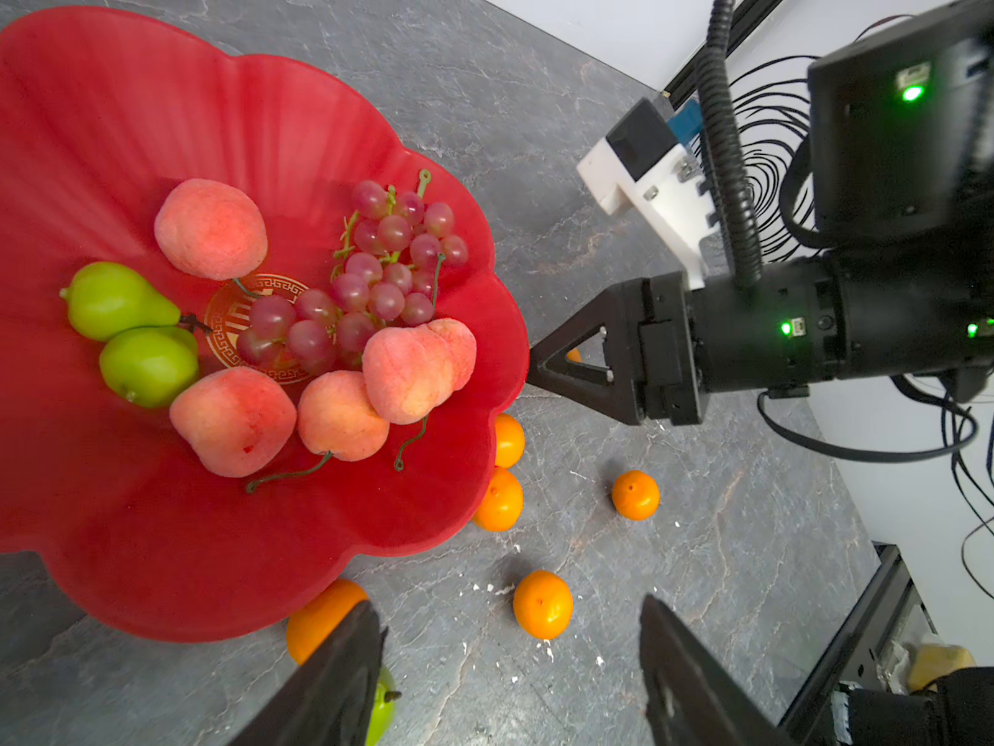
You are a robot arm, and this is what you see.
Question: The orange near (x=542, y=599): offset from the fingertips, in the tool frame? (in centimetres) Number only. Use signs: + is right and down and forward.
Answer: (1.8, 10.9, 8.7)

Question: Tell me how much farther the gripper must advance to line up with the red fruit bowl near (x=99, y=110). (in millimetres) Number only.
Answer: 153

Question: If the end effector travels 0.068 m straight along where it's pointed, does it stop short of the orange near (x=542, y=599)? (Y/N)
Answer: Y.

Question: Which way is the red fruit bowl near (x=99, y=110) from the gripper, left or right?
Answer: left

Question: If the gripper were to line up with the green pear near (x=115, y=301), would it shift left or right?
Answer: left

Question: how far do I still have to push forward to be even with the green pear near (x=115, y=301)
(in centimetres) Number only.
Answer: 9.9

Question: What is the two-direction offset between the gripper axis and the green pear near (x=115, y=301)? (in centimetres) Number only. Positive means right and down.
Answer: (-15.3, -4.0)

